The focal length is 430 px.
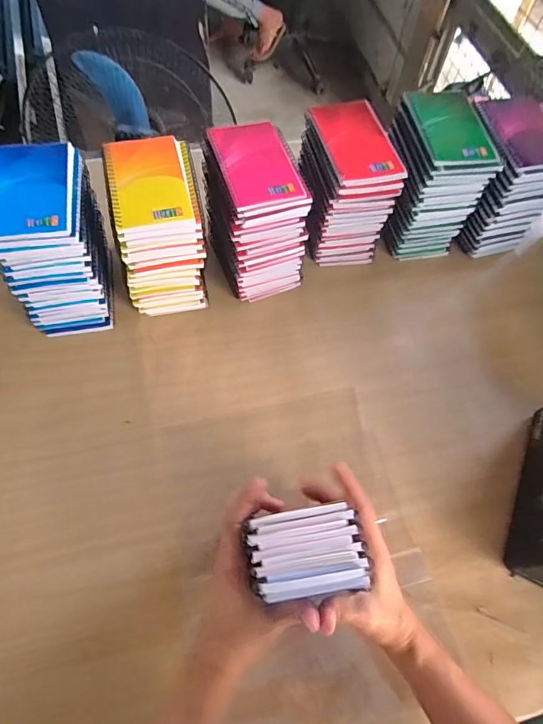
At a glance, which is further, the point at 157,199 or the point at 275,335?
the point at 275,335

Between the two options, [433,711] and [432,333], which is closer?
[433,711]

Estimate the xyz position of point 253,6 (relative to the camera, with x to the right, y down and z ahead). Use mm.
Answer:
(-94, -1879, 2272)

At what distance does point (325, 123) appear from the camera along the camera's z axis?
526mm

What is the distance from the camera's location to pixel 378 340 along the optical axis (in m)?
0.60

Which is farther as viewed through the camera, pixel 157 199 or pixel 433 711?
pixel 157 199

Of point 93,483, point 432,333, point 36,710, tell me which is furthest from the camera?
point 432,333

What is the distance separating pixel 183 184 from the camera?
46.4cm

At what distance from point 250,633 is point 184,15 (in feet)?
7.08

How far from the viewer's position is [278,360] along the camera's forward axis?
1.846 feet

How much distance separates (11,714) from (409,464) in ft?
1.49

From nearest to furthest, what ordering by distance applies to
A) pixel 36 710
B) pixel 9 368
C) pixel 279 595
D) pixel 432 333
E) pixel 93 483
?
pixel 279 595 < pixel 36 710 < pixel 93 483 < pixel 9 368 < pixel 432 333

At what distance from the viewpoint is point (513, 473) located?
0.51 metres

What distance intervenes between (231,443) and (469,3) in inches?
78.49

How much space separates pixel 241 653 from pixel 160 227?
402 mm

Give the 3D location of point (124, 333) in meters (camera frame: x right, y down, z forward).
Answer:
(-0.193, -0.037, 0.565)

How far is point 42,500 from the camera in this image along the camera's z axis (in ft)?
1.55

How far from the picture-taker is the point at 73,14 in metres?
1.70

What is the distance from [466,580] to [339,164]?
1.581ft

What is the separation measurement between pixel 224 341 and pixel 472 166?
0.38m

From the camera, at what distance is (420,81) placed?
199.3 centimetres

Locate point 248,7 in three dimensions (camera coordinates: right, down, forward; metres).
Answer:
(-0.122, -1.850, 2.245)

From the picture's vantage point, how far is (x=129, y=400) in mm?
522
